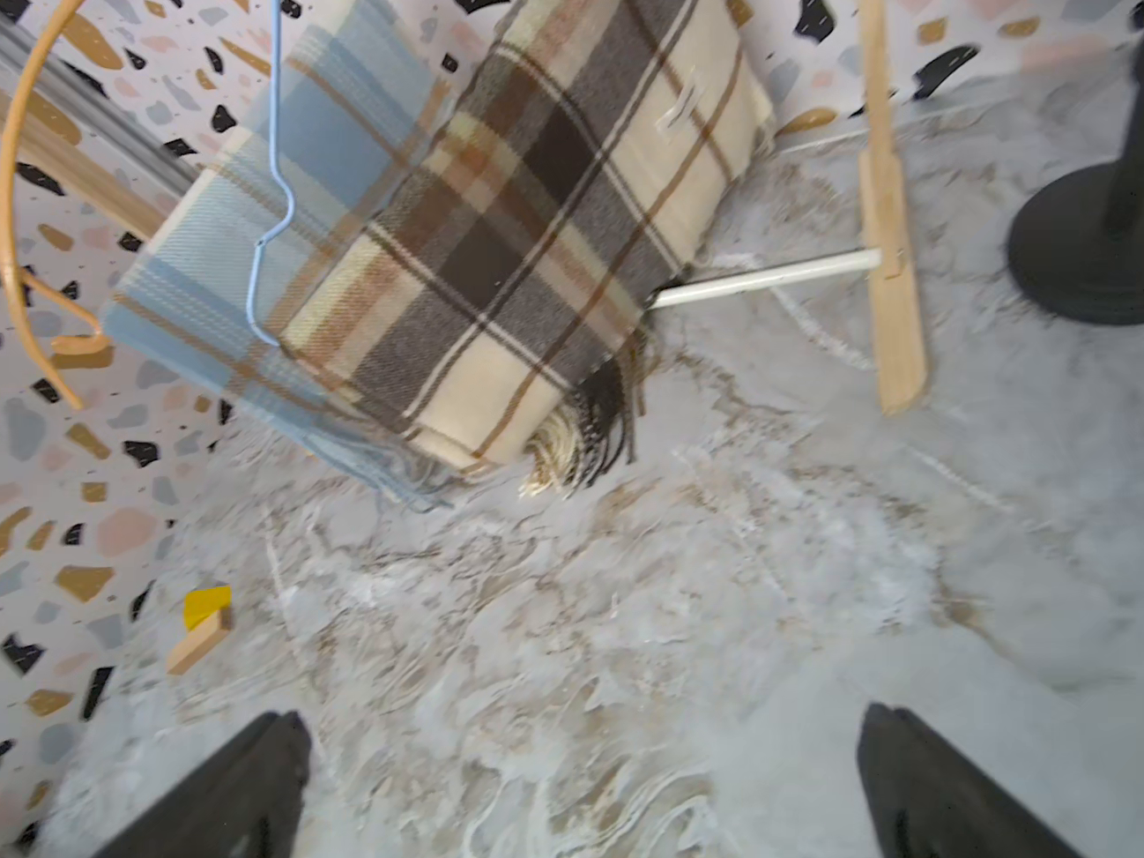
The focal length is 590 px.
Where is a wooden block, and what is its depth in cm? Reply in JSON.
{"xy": [204, 638], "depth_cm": 60.7}
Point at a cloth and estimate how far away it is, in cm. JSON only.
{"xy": [486, 297], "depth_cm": 38.9}
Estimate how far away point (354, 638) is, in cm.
52.6
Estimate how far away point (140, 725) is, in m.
0.615
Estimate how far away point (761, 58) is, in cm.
53.1
